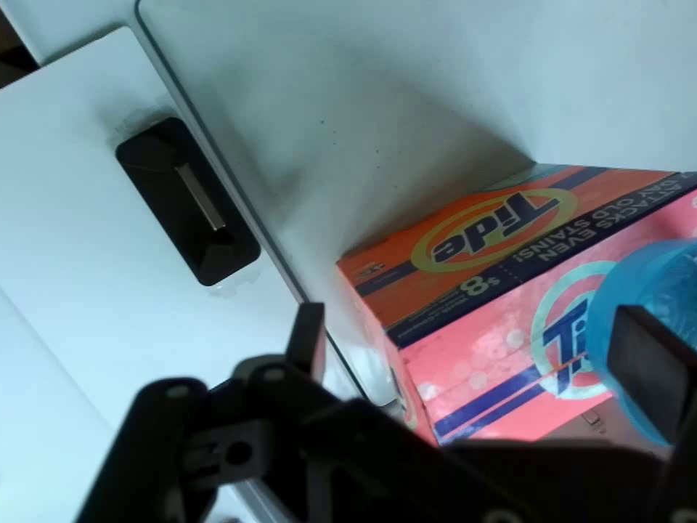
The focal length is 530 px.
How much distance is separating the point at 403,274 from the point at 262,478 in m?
0.291

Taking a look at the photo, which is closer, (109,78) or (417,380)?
(417,380)

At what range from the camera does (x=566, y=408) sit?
1.062 feet

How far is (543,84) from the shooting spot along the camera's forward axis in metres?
0.508

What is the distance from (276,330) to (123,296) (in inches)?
5.36

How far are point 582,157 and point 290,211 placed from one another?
29.8 centimetres

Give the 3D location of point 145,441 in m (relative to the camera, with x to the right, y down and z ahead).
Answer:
(-0.035, 0.031, 0.094)

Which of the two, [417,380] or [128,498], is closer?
[128,498]

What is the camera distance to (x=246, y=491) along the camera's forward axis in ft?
1.821

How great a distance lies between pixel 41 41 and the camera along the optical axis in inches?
17.06

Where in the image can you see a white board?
(79, 218)

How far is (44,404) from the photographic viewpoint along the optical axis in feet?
1.590

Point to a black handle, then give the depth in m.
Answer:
(188, 203), 0.452 m

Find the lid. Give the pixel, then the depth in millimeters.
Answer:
[405, 87], 485 millimeters

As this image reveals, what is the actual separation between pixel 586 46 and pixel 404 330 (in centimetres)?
37.6

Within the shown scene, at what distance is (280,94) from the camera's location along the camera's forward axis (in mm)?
469

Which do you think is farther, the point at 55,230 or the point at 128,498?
the point at 55,230

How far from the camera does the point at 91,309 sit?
471 mm

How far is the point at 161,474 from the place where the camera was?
0.086 m

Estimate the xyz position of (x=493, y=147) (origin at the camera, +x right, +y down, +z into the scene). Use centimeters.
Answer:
(14.0, -11.0, 51.1)
